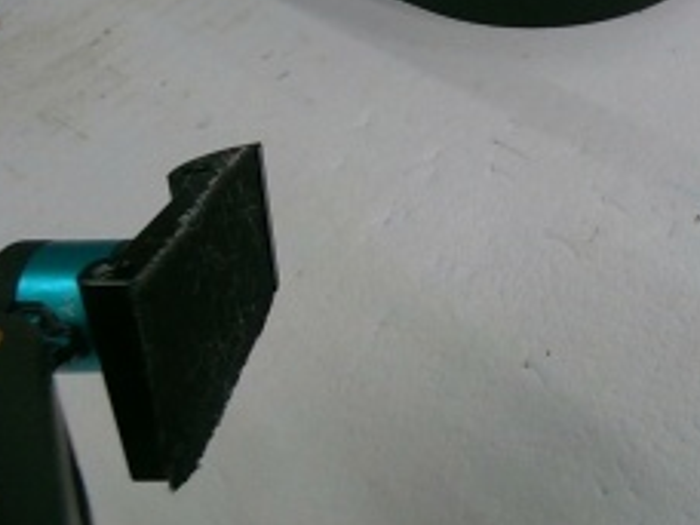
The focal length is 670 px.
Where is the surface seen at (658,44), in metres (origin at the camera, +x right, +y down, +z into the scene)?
(0.105, -0.074, 0.210)

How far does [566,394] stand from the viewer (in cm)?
14.8

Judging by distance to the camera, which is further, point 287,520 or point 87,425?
point 87,425

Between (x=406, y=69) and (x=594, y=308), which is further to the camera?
(x=406, y=69)

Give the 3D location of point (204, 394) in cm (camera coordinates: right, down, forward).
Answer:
(-1.8, 1.6, 8.8)

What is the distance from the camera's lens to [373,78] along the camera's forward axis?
228mm

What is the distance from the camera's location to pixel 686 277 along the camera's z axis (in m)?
0.157

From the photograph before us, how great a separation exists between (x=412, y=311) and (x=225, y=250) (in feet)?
0.272

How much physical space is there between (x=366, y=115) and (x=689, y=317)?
0.387 ft

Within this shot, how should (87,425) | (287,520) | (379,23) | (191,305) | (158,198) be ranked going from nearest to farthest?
(191,305) < (287,520) < (87,425) < (158,198) < (379,23)

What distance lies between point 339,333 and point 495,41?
0.405 feet

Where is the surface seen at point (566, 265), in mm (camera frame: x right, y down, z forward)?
(56, 1, 167)

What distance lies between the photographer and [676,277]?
6.22 inches

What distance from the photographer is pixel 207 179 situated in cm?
9.5

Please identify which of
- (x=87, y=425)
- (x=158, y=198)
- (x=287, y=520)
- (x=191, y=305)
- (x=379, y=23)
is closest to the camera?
(x=191, y=305)

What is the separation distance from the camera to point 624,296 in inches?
6.24

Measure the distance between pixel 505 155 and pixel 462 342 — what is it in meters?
0.064

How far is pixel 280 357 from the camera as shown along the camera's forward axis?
0.171 meters

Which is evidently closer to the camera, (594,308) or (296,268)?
(594,308)

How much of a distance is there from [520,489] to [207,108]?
0.163 meters

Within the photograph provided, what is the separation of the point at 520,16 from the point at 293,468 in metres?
0.167

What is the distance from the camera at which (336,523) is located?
0.472 ft

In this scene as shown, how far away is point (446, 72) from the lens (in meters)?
0.223
